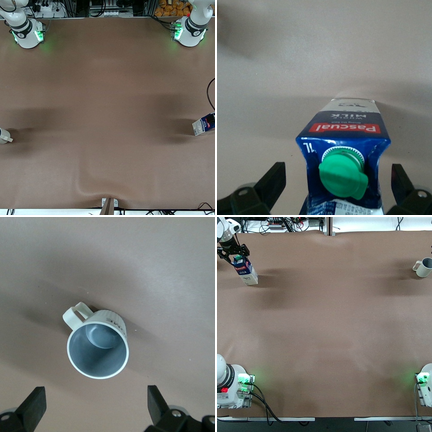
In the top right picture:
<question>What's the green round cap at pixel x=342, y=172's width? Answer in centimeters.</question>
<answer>3.3 centimeters</answer>
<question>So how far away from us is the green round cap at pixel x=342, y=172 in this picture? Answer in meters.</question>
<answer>0.122 meters</answer>
